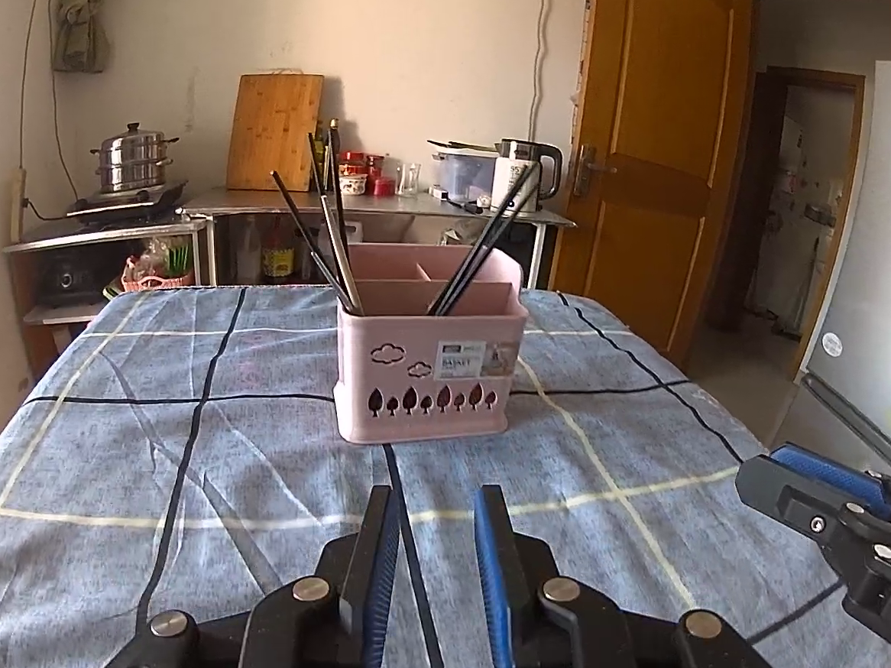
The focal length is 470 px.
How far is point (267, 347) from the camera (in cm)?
48.8
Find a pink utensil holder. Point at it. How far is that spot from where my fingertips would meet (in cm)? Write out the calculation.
Where the fingertips would meet: pixel (439, 500), depth ≈ 13.1 cm
Pink utensil holder: pixel (418, 375), depth ≈ 36.6 cm
Ahead = object depth - fingertip depth = 36.6 - 13.1 = 23.5 cm
Right of the fingertips ≈ -1.7 cm
Down from the fingertips ≈ -3.6 cm
Distance = sqrt(ahead^2 + right^2 + down^2) = sqrt(23.5^2 + (-1.7)^2 + (-3.6)^2) = 23.8 cm
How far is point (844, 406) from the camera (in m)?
0.727
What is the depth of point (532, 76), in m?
1.552
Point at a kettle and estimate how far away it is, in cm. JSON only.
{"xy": [516, 154], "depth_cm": 128.9}
